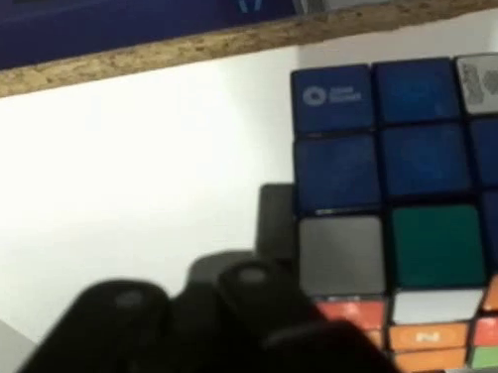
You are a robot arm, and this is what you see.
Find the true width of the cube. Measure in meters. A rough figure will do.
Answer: I'd say 0.02 m.
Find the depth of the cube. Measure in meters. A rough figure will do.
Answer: Roughly 0.16 m from the viewpoint.
